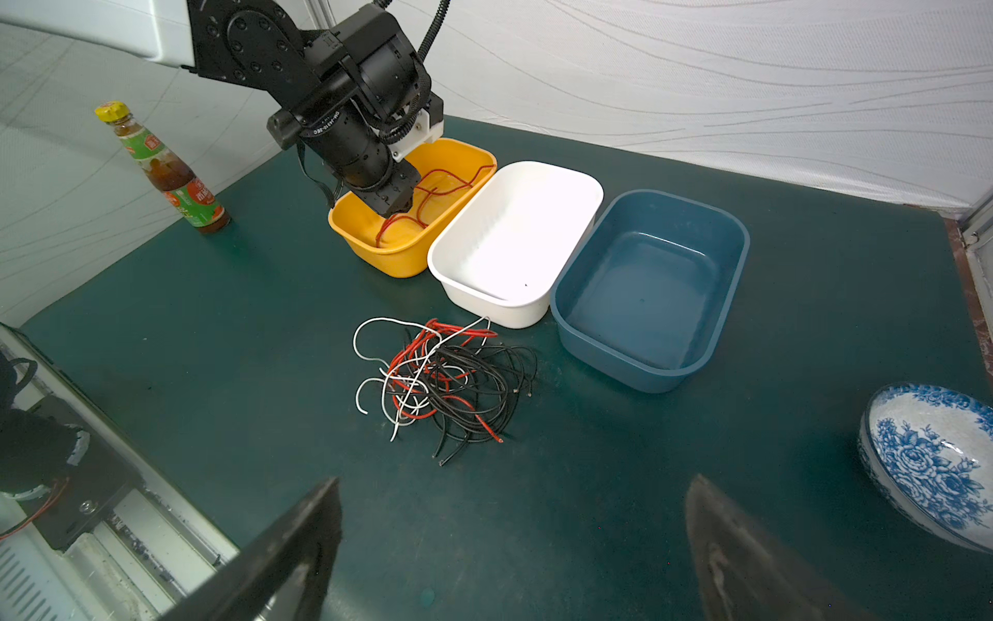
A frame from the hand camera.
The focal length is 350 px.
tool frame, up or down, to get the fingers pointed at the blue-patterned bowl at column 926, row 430 Down
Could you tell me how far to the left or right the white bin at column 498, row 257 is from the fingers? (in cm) Left by 1.7 cm
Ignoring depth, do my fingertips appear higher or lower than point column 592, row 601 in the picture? Higher
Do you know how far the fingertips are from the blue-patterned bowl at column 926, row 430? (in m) 0.420 m
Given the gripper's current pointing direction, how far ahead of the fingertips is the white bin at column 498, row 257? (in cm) 41.2 cm
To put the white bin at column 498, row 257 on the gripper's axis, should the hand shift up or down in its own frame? Down
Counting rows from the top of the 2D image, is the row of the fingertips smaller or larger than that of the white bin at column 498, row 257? Larger
